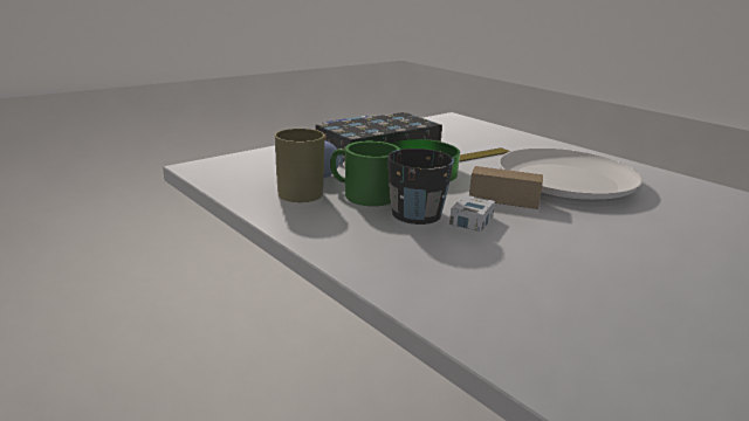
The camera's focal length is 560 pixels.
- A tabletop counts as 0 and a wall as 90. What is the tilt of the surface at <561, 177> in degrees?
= 0
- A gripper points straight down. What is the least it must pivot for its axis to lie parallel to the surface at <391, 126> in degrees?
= 89
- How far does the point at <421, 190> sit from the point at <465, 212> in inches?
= 2.9
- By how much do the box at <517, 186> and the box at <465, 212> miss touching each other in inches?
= 2.0
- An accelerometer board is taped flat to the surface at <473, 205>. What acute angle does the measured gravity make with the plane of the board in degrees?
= 90
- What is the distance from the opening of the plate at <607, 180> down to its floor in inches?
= 0.9
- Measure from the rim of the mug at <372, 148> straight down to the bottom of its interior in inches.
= 3.0
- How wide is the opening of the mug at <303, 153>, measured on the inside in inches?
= 2.9
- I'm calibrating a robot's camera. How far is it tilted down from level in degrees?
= 23
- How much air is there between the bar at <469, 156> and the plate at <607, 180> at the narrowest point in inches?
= 2.1
